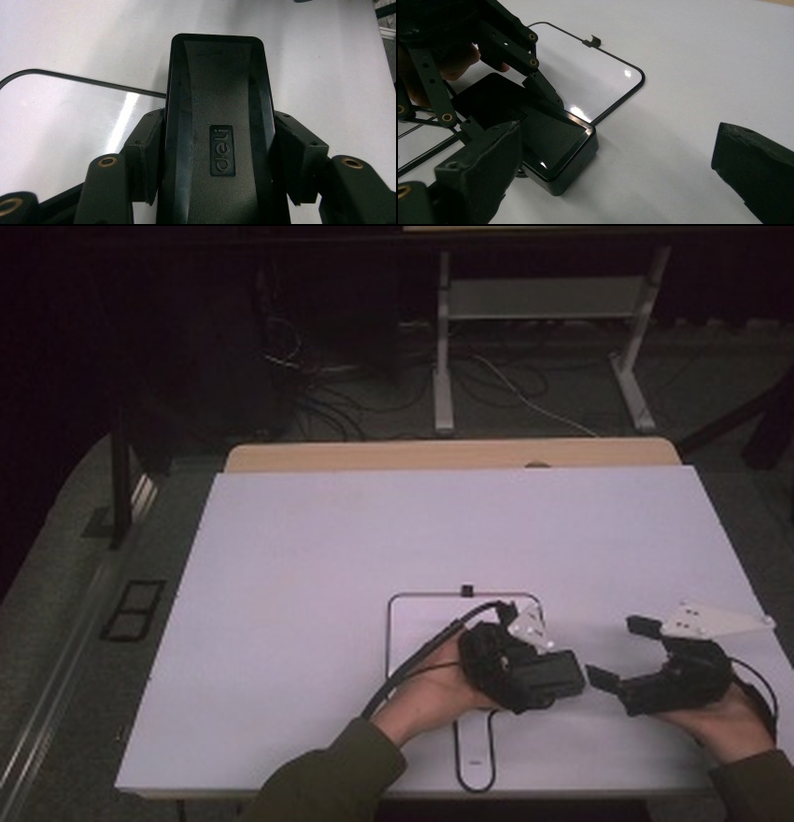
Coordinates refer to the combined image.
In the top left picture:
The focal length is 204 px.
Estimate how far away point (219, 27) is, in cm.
15.4
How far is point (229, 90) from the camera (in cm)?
8.7
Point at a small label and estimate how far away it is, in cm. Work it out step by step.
Pixel: (217, 140)
Edges: (220, 124), (223, 175)
Apparent span = √((223 − 220)² + (175 − 124)²) = 51 px
Real span ≈ 1.9 cm
Distance from the camera = focal length × real span ÷ apparent span = 204 × 1.9 ÷ 51 = 7.6 cm
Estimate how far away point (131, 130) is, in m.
0.114
